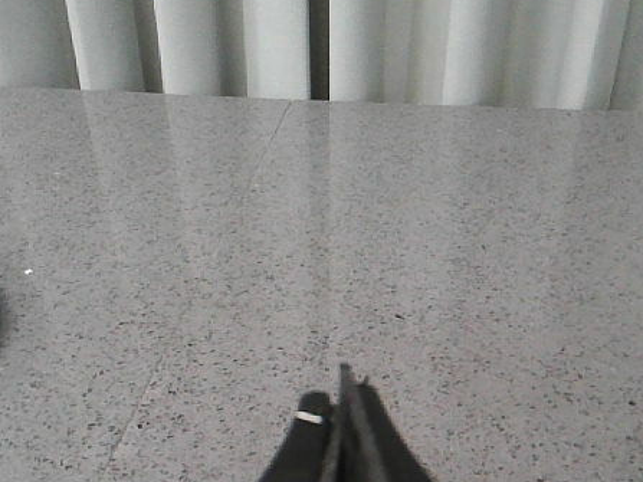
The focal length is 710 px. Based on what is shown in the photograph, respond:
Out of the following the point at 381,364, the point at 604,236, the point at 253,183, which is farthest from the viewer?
the point at 253,183

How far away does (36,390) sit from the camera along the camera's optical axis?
35.3 cm

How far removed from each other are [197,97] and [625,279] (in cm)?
46.4

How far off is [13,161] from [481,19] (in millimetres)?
439

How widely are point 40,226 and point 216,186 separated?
130mm

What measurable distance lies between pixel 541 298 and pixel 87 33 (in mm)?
533

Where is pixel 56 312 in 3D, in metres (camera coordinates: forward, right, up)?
(0.409, -0.152, -0.041)

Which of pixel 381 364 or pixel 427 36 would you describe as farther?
pixel 427 36

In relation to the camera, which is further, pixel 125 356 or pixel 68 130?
pixel 68 130

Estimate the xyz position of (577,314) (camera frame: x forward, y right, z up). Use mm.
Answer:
(403, 146, -42)

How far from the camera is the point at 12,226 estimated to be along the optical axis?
1.632 feet

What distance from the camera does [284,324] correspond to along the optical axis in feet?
1.30

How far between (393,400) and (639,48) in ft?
1.67

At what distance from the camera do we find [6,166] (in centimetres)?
58.6

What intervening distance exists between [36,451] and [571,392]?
0.25 meters

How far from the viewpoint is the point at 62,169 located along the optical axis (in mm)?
580

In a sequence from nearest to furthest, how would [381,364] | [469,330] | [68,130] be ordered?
1. [381,364]
2. [469,330]
3. [68,130]

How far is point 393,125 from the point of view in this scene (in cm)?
66.2

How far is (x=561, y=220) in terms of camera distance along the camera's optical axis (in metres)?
0.50

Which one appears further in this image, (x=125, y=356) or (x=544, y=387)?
(x=125, y=356)

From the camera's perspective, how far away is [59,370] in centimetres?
36.6

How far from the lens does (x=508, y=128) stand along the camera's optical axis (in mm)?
653

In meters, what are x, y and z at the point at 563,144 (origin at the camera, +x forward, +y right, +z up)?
(0.618, 0.211, 0.084)
